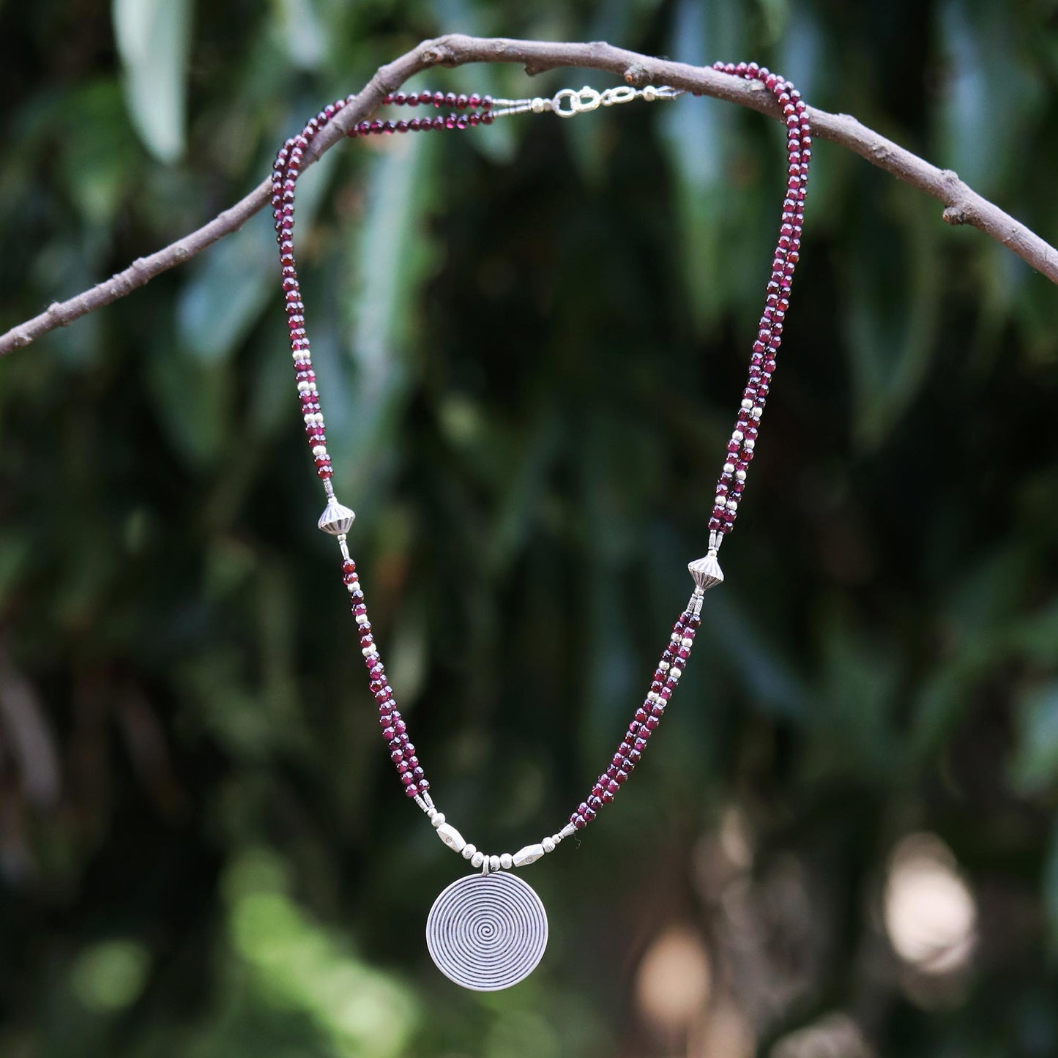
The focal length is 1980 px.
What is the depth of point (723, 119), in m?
0.722
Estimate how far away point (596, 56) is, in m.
0.440
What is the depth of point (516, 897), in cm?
48.9
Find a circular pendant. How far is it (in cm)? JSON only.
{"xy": [487, 931], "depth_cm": 48.8}
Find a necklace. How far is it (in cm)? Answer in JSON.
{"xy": [501, 900], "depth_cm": 49.0}
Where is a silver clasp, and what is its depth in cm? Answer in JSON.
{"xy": [605, 97], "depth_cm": 48.0}
